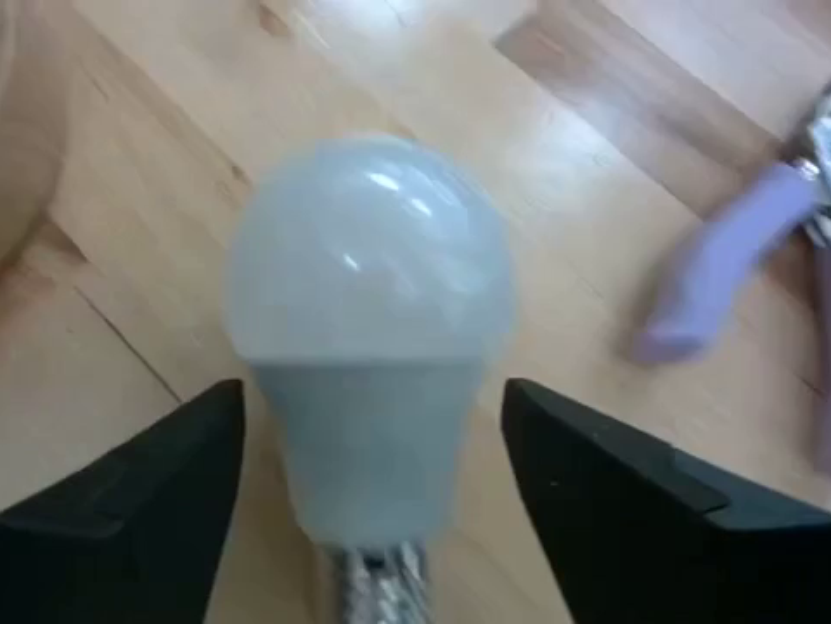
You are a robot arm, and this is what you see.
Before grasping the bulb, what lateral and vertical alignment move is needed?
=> left by 0.006 meters, then up by 0.029 meters
